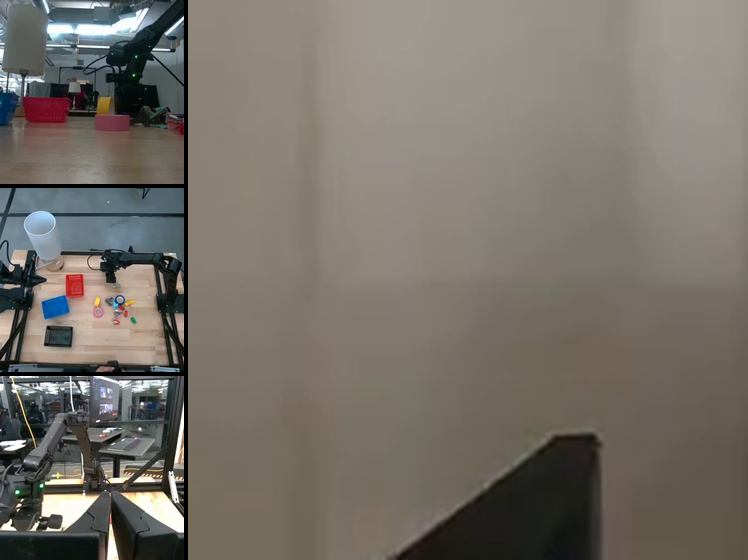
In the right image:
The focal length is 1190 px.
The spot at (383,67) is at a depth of 122 millimetres.
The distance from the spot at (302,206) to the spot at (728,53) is 46 millimetres.
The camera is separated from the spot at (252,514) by 123 millimetres.
